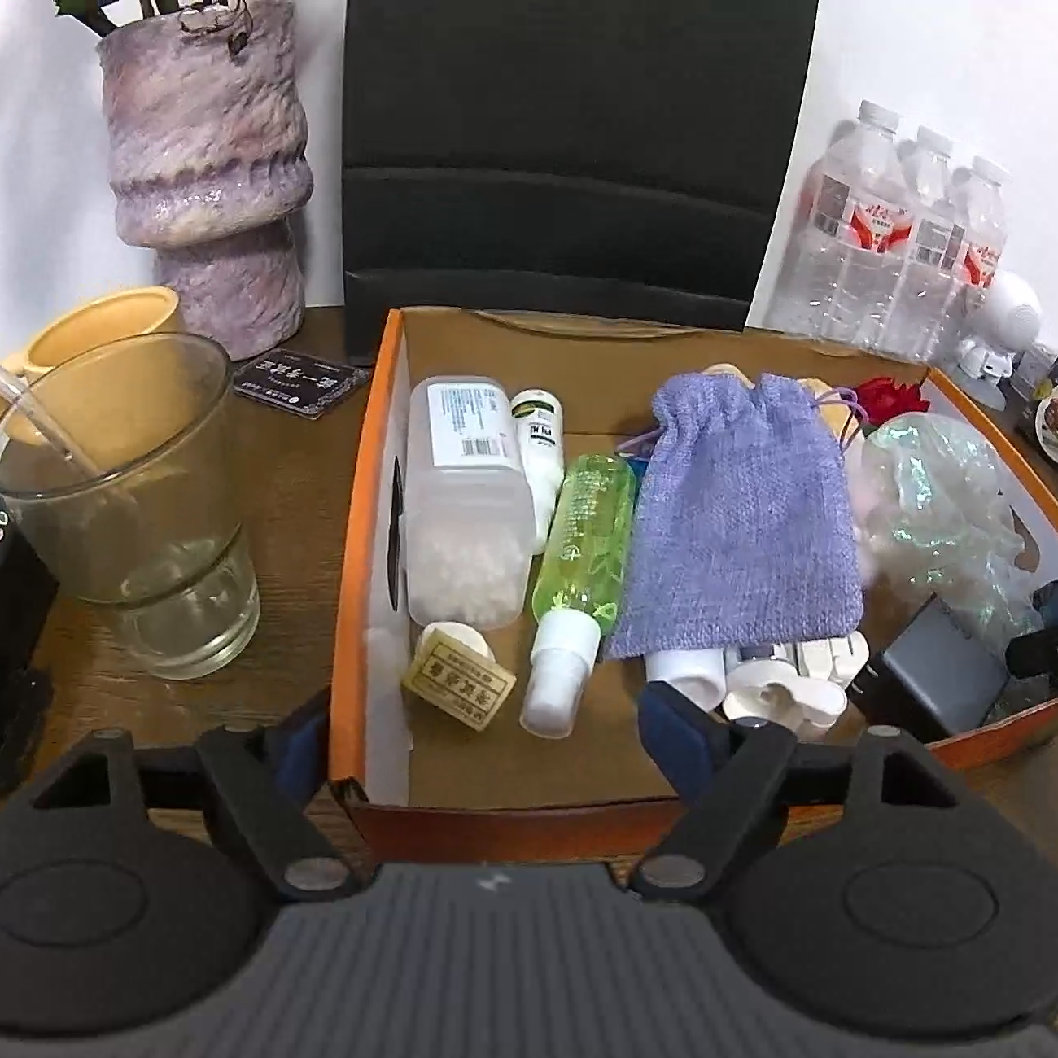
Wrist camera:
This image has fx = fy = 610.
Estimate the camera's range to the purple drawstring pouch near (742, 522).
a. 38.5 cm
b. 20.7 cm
b

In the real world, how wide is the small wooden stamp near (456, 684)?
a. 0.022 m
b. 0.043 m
a

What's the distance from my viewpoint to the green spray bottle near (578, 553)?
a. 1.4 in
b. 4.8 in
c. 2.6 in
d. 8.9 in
d

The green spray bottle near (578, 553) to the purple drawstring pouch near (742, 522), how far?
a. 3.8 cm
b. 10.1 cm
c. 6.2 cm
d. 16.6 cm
c

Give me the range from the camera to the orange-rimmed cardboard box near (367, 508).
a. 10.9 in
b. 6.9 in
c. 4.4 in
b

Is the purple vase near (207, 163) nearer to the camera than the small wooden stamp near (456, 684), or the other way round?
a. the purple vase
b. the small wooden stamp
b

